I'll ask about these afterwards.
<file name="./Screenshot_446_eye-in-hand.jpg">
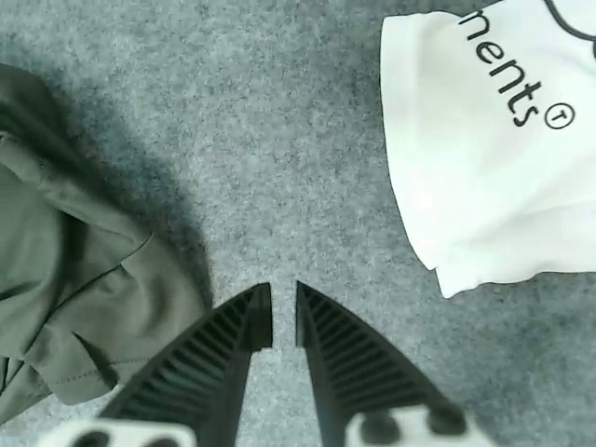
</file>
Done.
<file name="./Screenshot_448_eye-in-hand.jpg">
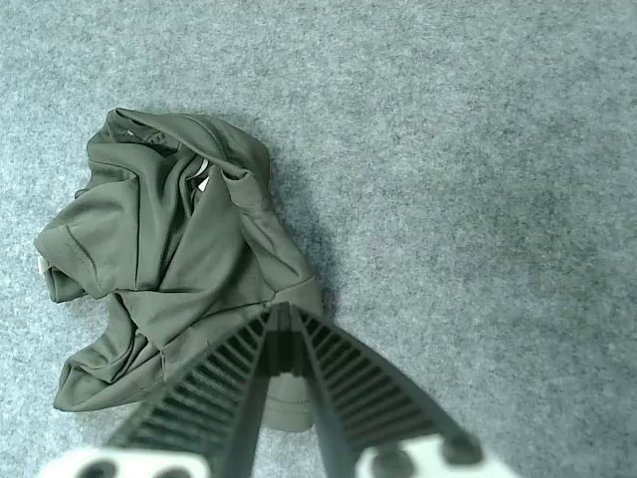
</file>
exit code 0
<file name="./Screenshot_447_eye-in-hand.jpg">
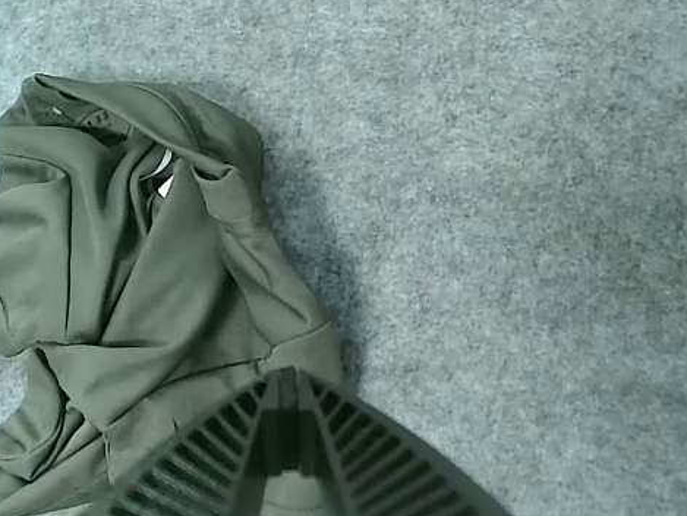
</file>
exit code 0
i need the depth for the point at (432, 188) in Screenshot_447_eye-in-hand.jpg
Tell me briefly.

About 31 centimetres from the camera.

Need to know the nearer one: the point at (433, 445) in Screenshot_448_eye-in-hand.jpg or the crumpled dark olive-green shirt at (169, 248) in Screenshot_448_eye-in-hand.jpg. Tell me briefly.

Going with the point at (433, 445) in Screenshot_448_eye-in-hand.jpg.

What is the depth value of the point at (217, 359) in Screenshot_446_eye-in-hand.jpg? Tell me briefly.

Approximately 10 centimetres.

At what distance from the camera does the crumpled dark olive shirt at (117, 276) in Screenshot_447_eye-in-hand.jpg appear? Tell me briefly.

29 centimetres, roughly.

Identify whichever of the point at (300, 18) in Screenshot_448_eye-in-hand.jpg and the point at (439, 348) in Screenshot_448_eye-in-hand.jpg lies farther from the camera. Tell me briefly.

The point at (300, 18) in Screenshot_448_eye-in-hand.jpg, by depth.

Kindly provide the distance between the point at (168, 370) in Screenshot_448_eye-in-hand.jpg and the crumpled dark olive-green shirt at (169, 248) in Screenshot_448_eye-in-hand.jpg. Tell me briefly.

That's roughly 8 centimetres.

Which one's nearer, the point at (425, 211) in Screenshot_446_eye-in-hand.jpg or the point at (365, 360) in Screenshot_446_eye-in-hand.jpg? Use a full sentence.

It looks like the point at (365, 360) in Screenshot_446_eye-in-hand.jpg is nearer.

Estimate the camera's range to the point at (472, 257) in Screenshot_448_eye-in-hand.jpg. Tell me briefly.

Somewhere near 29 centimetres.

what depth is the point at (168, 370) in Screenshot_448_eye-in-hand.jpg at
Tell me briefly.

Close to 29 centimetres.

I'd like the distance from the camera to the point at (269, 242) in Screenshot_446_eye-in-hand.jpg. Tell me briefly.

Depth: 24 centimetres.

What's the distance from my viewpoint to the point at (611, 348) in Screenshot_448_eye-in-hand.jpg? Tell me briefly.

I'd say 27 centimetres.

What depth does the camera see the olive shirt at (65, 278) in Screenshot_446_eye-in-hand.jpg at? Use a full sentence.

The camera is 23 centimetres from the olive shirt at (65, 278) in Screenshot_446_eye-in-hand.jpg.

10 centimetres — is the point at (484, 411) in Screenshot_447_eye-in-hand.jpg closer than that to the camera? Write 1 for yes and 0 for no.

0

